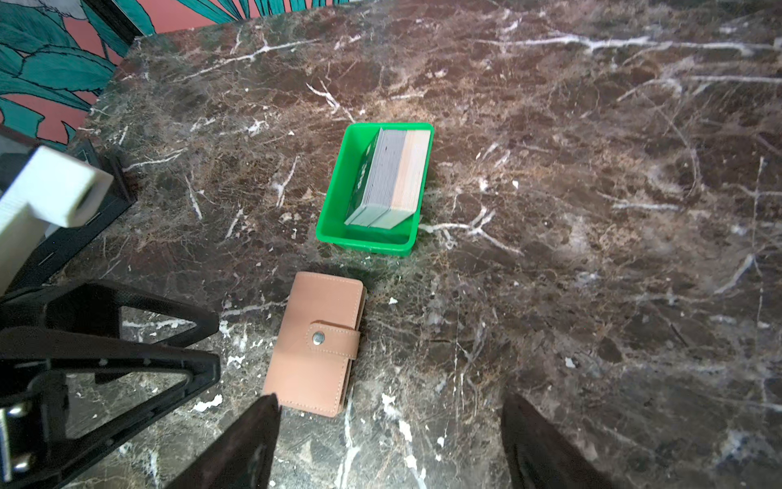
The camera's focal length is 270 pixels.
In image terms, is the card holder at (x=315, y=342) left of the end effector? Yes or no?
yes
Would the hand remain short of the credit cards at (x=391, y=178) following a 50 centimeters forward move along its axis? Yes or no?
no
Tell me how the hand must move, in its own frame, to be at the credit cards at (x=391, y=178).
Right 0.3 inches, up 1.2 inches, forward 7.8 inches.
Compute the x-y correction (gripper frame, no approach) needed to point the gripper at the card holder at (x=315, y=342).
Left 2.3 inches, down 3.0 inches.
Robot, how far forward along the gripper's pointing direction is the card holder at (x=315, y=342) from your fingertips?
Approximately 4.3 inches.
